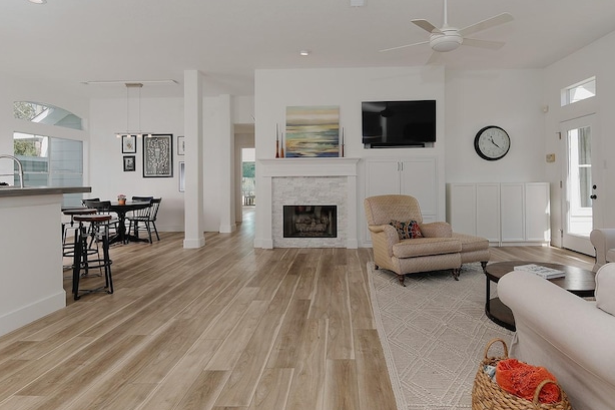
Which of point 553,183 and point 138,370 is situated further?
point 553,183

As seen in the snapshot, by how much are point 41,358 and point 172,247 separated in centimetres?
421

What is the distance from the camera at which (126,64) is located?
238 inches

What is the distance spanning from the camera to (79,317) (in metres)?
3.02

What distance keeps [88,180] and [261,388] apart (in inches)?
325

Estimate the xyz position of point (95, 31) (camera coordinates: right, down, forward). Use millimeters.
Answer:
(-2732, -2236, 4755)

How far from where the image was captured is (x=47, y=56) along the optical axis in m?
5.70

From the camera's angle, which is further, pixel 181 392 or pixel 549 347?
pixel 181 392

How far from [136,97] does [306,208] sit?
488cm

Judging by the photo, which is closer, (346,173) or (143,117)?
(346,173)

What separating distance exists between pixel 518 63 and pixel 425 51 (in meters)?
1.82

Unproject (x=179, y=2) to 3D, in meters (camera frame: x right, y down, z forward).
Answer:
(-1.39, -2.21, 4.01)

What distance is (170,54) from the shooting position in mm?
5568

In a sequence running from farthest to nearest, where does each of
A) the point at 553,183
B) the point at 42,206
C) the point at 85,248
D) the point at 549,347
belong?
1. the point at 553,183
2. the point at 85,248
3. the point at 42,206
4. the point at 549,347

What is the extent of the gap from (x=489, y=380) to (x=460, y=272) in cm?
300

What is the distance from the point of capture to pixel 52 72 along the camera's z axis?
256 inches

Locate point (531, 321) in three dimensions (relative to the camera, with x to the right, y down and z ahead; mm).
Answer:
(892, 463, 1451)

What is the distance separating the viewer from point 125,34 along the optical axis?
486 cm

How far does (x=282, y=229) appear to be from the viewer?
6.30 m

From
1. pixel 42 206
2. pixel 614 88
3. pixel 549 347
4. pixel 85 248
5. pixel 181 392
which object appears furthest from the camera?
pixel 614 88

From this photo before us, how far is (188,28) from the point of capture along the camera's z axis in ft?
15.3

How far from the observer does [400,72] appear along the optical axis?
6.14 m

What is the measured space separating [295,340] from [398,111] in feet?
15.1
